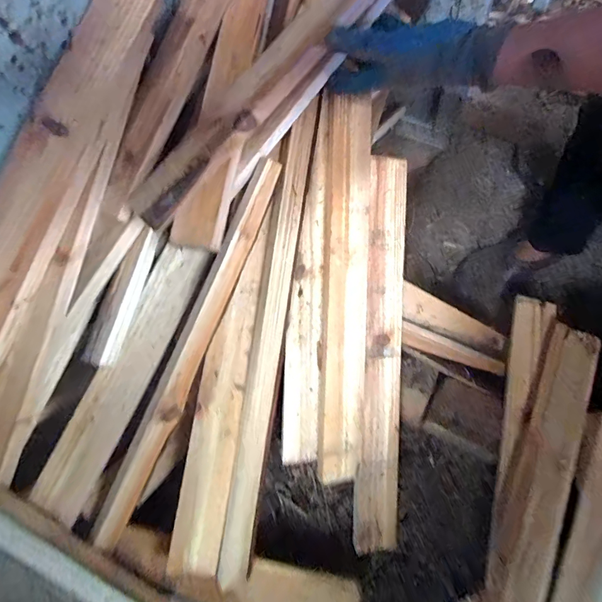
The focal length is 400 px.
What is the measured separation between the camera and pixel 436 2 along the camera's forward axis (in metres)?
0.500

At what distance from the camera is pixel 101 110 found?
0.402m

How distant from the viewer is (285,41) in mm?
384

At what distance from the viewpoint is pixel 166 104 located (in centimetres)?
43.5

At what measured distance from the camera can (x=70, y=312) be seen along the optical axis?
0.459m

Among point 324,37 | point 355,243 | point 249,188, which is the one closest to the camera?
point 324,37

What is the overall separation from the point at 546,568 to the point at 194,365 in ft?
1.351

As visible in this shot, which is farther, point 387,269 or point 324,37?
point 387,269

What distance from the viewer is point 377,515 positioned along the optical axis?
0.530 m

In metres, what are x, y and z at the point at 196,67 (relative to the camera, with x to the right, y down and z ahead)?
(-0.117, -0.267, 0.432)

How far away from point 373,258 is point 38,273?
36.3 cm

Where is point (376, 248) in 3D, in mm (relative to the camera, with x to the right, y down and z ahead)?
(97, -68, 486)

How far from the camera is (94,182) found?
1.410ft

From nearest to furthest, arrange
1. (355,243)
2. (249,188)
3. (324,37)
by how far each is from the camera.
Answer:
(324,37) < (249,188) < (355,243)

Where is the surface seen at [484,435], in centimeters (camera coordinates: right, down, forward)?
(24.2, 17.2, 52.0)

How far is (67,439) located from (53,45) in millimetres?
412

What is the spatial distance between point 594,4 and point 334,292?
1.524m

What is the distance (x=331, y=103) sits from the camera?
45.5 centimetres

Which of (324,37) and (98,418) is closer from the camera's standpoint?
(324,37)

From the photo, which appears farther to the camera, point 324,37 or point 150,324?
point 150,324

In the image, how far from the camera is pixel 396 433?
0.514m

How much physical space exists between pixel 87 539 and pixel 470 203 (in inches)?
31.02

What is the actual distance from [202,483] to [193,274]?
0.764 feet
